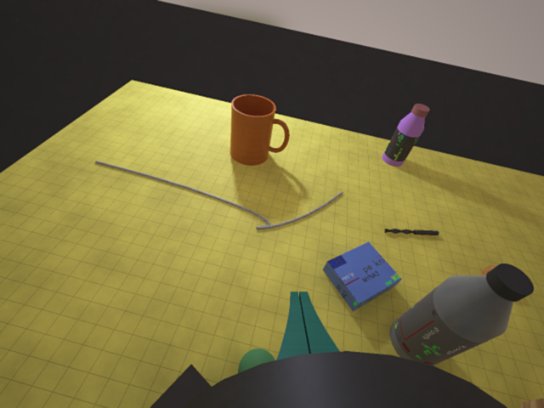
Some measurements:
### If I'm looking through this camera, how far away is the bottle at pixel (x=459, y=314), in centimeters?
26.3 centimeters

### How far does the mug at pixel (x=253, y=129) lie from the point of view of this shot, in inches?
19.8 inches

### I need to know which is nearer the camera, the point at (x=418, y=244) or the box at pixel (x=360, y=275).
the box at pixel (x=360, y=275)

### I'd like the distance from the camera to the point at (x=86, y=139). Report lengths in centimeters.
55.0 centimeters

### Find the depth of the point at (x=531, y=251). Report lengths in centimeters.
50.8 centimeters

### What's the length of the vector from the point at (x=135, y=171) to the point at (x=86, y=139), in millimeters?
147 millimeters

